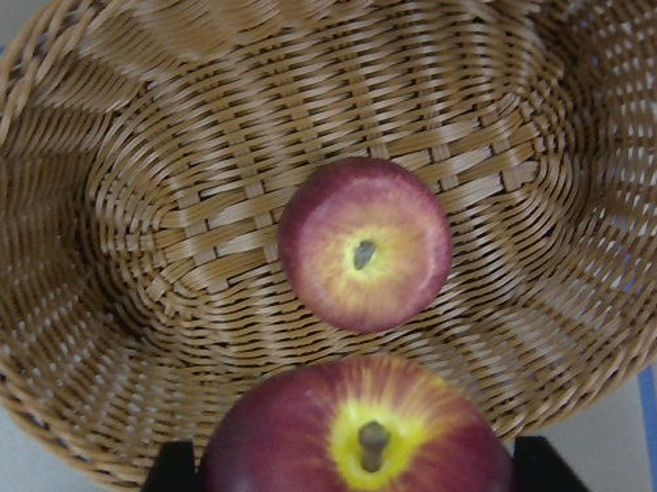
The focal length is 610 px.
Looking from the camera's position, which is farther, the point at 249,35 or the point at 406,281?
the point at 249,35

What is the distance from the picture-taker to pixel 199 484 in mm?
134

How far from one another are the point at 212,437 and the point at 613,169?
267 mm

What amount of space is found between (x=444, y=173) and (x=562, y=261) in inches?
3.30

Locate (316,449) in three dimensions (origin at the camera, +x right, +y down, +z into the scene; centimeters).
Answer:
(-0.3, 4.3, 13.0)

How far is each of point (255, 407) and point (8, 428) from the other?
0.241 metres

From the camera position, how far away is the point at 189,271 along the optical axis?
30.4cm

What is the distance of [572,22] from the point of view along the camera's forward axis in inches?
11.89

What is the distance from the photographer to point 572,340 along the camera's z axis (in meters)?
0.310

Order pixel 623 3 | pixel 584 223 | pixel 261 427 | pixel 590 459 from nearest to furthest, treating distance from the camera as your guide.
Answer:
pixel 261 427 → pixel 623 3 → pixel 584 223 → pixel 590 459

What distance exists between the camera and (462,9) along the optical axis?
0.989 feet

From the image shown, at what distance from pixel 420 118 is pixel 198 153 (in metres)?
0.113

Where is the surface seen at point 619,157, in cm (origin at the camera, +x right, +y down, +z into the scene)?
(15.1, -4.6, 32.1)

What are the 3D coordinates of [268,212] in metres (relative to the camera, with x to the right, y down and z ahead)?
(-0.030, -0.017, 0.303)

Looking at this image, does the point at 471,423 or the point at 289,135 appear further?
the point at 289,135

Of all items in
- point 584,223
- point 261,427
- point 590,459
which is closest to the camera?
point 261,427

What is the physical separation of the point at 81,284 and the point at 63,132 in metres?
0.076

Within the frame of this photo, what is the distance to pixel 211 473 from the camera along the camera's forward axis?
0.437ft

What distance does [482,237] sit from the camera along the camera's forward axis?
327 mm

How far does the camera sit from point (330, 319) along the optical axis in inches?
9.98

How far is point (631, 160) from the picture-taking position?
0.316 m

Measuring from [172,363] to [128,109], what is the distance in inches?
5.12
